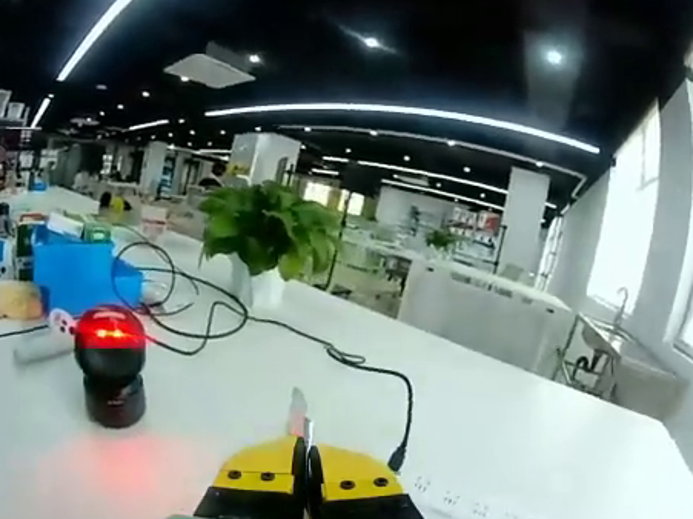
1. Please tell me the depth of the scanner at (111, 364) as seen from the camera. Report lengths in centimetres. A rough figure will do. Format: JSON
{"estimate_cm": 27}
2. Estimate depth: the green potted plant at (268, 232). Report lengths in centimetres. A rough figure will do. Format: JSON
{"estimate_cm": 69}
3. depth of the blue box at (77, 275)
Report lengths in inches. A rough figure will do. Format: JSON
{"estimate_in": 17}
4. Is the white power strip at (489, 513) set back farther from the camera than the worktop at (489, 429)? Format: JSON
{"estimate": false}
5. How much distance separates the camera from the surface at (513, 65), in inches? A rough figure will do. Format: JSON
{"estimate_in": 92}
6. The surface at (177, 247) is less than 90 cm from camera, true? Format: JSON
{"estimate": false}
